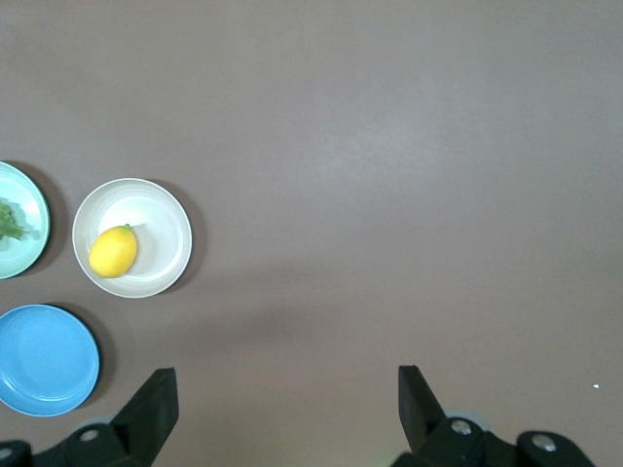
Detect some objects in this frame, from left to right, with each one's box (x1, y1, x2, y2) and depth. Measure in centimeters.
blue plate: [0, 305, 99, 416], 65.2 cm
mint green plate: [0, 162, 51, 279], 62.7 cm
green leafy vegetable: [0, 200, 24, 239], 62.4 cm
white plate: [72, 178, 192, 298], 63.0 cm
yellow lemon: [89, 225, 137, 278], 56.7 cm

